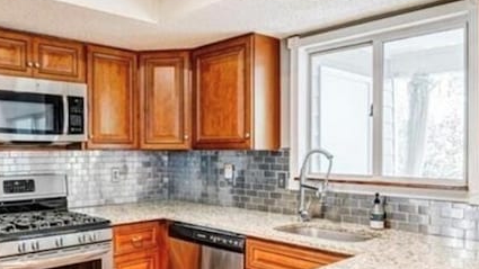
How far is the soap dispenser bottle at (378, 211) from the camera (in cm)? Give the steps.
Edges: (377, 192), (377, 230)
Actual span: about 22.0 cm
Span in pixels = 230 - 192 = 38 px
Focal length: about 460 px
Distance from the camera = focal length * actual span / span in pixels = 460 * 22.0 / 38 = 266.3 cm
